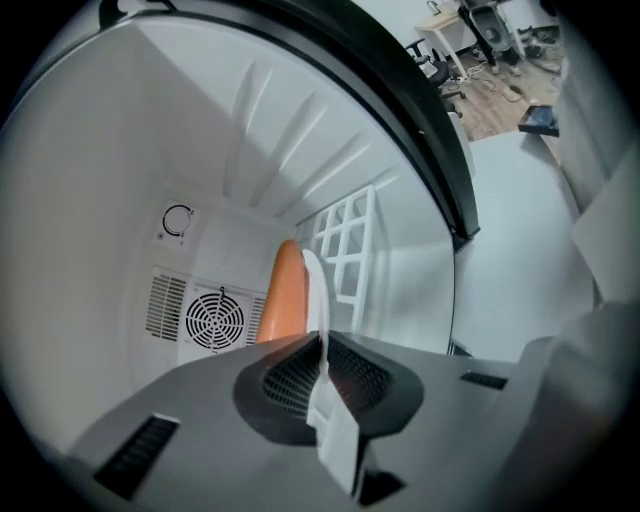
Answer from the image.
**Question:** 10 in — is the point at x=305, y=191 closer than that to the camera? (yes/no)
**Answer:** yes

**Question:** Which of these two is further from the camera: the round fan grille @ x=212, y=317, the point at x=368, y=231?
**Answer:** round fan grille @ x=212, y=317

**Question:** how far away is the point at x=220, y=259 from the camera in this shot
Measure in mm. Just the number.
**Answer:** 193

